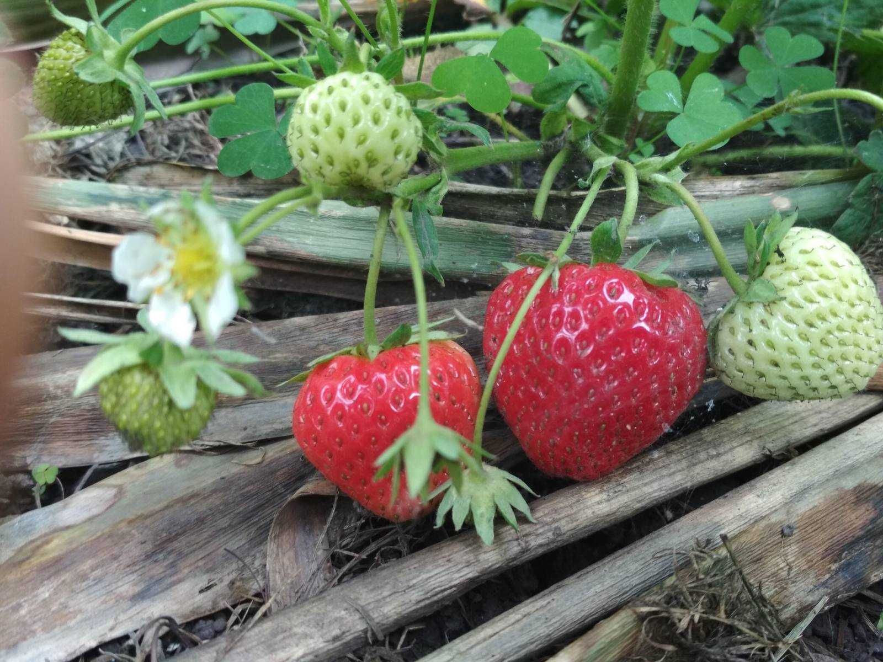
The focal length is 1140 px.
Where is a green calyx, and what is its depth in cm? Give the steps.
Location: (164, 363)
Edges: (58, 331), (260, 382)
Span in pixels = √((260 − 58)² + (382 − 331)²) = 208 px
Actual span ≈ 3.2 cm
Depth = focal length × actual span / span in pixels = 1140 × 3.2 / 208 = 17.5 cm
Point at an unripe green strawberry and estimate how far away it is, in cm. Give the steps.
Location: (353, 132)
Edges: (290, 123), (420, 142)
Span in pixels = √((420 − 290)² + (142 − 123)²) = 131 px
Actual span ≈ 2.2 cm
Depth = focal length × actual span / span in pixels = 1140 × 2.2 / 131 = 19.1 cm
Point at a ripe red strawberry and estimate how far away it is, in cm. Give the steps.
Location: (594, 364)
Edges: (503, 416), (696, 307)
Span in pixels = √((696 − 503)² + (416 − 307)²) = 222 px
Actual span ≈ 4.0 cm
Depth = focal length × actual span / span in pixels = 1140 × 4.0 / 222 = 20.5 cm
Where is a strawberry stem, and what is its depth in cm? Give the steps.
Location: (528, 304)
Edges: (472, 442), (607, 167)
Span in pixels = √((607 − 472)² + (442 − 167)²) = 306 px
Actual span ≈ 5.3 cm
Depth = focal length × actual span / span in pixels = 1140 × 5.3 / 306 = 19.7 cm
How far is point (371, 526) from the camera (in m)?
0.220
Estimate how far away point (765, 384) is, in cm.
21.3
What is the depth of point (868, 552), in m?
0.218
